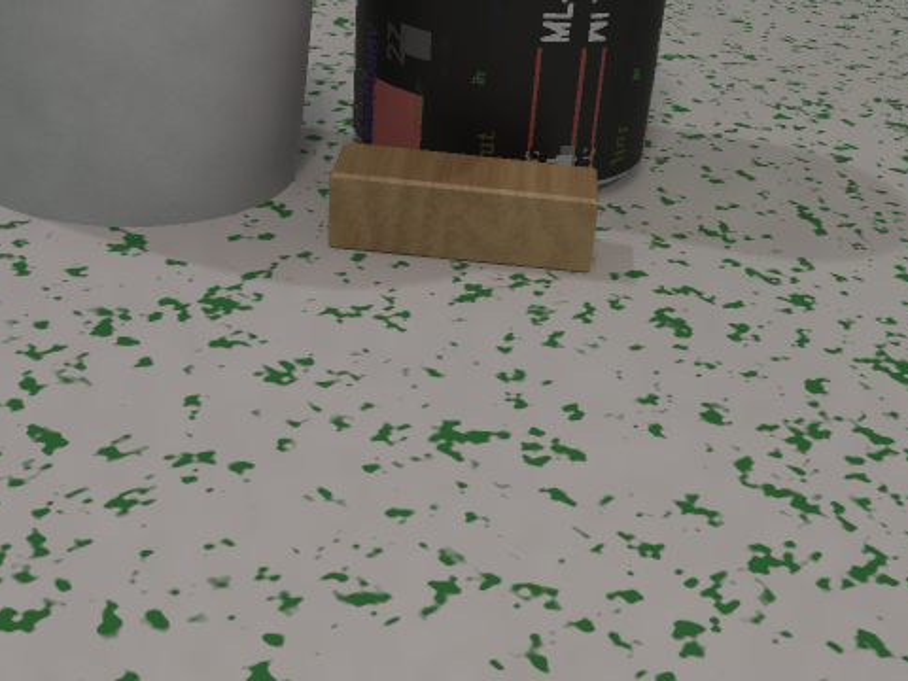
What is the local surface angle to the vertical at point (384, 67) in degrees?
0 degrees

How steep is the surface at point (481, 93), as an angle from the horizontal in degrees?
90 degrees

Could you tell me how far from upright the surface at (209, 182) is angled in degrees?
5 degrees

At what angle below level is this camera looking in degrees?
29 degrees

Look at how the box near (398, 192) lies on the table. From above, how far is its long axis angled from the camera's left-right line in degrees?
4 degrees

